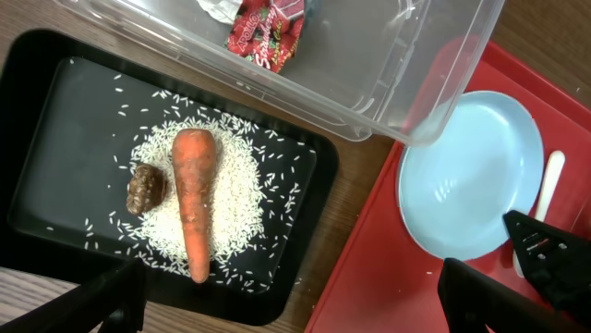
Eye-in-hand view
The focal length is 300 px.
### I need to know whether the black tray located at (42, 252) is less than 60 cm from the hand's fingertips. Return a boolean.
true

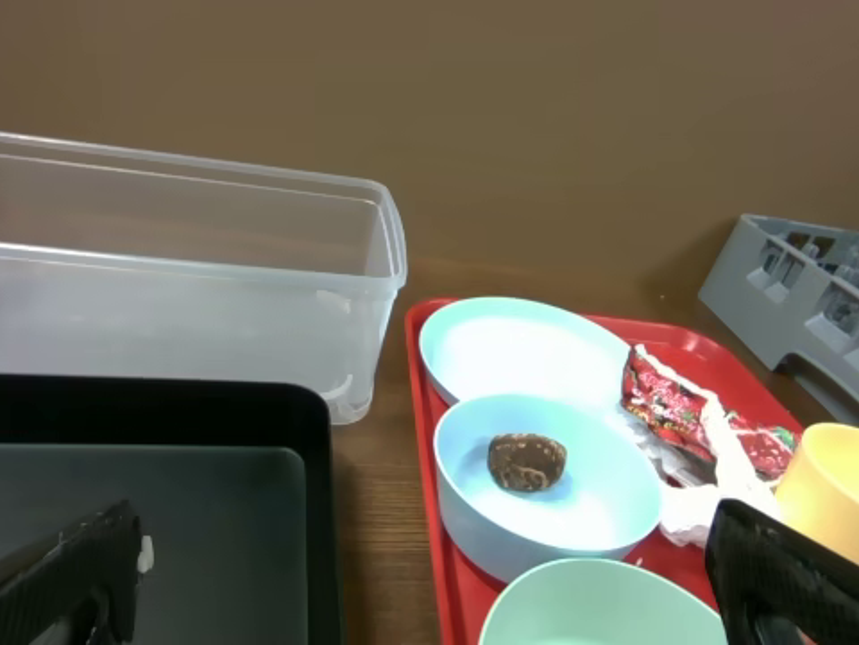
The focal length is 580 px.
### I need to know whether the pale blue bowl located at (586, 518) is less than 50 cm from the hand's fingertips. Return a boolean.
true

